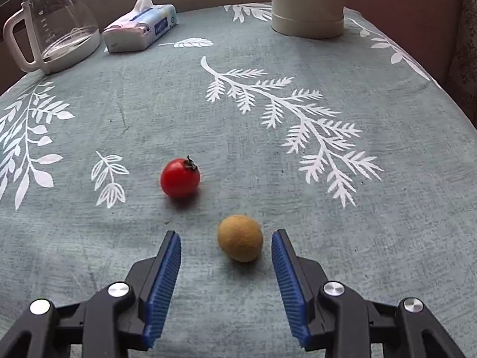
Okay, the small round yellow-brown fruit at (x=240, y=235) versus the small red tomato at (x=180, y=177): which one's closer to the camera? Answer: The small round yellow-brown fruit is closest.
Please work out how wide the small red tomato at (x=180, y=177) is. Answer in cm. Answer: Probably around 2.9 cm.
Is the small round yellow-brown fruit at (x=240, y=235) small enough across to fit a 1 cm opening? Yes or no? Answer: no
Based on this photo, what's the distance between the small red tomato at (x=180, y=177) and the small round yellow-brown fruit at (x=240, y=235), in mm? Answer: About 63 mm apart.
